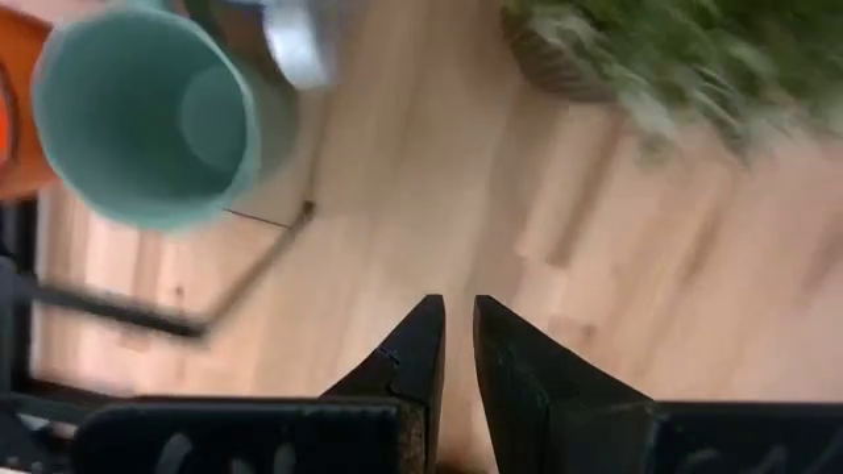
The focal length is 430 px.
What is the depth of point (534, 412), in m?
0.064
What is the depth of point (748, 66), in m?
0.127
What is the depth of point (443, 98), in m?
0.301
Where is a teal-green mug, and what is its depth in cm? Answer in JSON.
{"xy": [165, 123], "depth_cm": 23.1}
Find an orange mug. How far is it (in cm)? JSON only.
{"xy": [28, 175], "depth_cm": 17.4}
